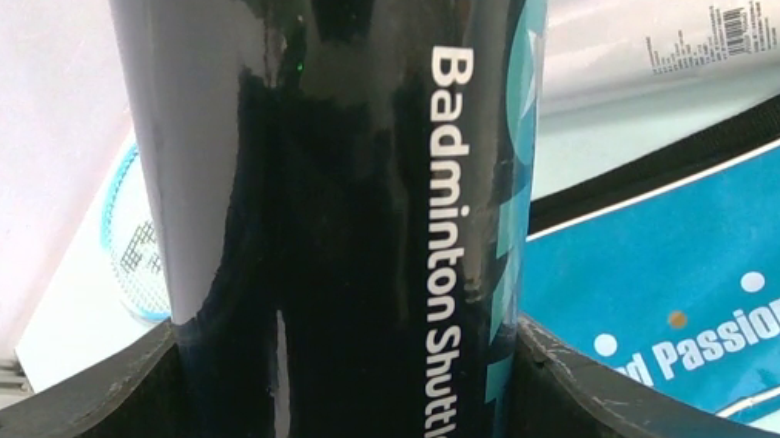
(1) Which word, left or right, makes 'the tube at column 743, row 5 is not to the ___ of the gripper' false from the camera's view?
Solution: right
(2) After a horizontal flip of this frame, like a selfie preview, where would the blue cover at column 705, row 289 appear: right or left?
Solution: left
